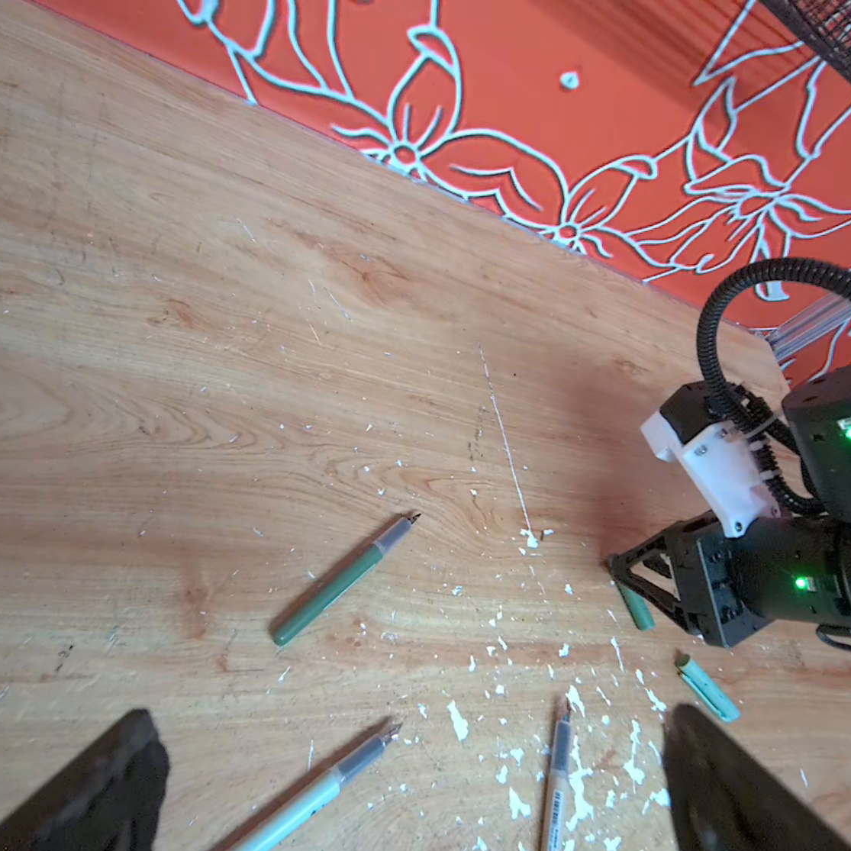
approach-axis distance from the gripper tips to the slim dark green pen @ (356, 570): 18.6 cm
the slim dark green pen @ (356, 570) left or right of hand: left
